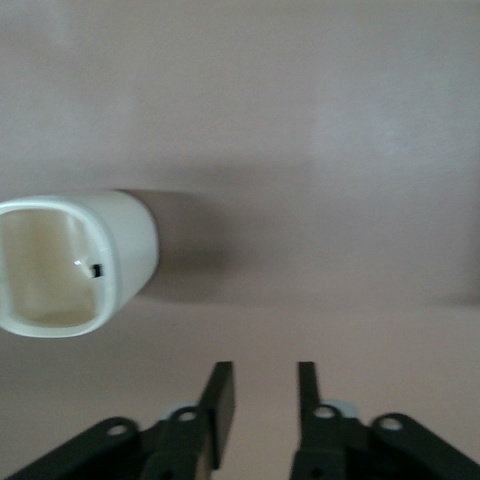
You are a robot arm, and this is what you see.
Input: How far laterally do the gripper fingers have to travel to be aligned with the trash can at (44, 290), in m? Format: JSON Use signs: + is right.
Output: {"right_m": -0.240}
Input: How far ahead of the fingertips is the trash can at (44, 290), measured along the gripper's pointing direction, in m? Format: JSON
Output: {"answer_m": 0.225}
